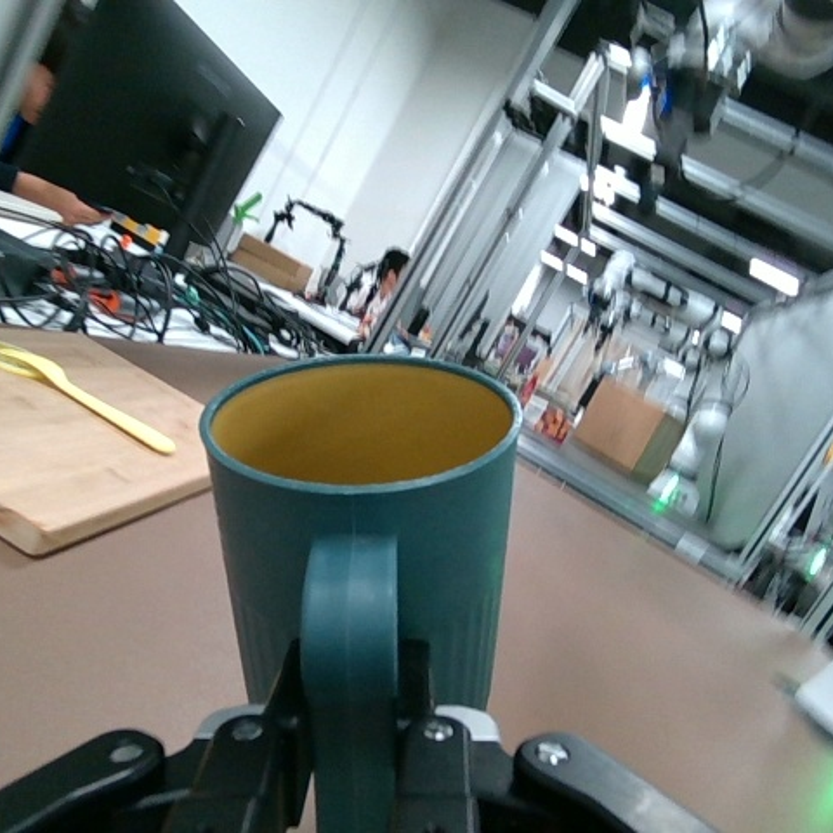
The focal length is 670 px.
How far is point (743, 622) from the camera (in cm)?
118.9
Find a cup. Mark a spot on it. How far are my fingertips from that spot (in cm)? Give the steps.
Where the fingertips would meet: at (357, 678), depth ~ 16.4 cm
Cup: at (361, 469), depth ~ 20.1 cm
Forward = object depth - fingertip depth = 20.1 - 16.4 = 3.7 cm
Right of the fingertips ~ -0.1 cm
Down from the fingertips ~ -4.9 cm
Straight-line distance = sqrt(forward**2 + right**2 + down**2) = sqrt(3.7**2 + (-0.1)**2 + (-4.9)**2) = 6.1 cm
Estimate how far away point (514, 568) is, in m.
0.771
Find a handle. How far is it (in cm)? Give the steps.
Location: (349, 597)
Opposite edges: (304, 684), (396, 684)
Size in the image = 396 - 304 = 92 px
Actual size ~ 1.6 cm
Distance from the camera = focal length * actual size / size in the image = 670 * 1.6 / 92 = 11.7 cm
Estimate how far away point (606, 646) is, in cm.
68.2
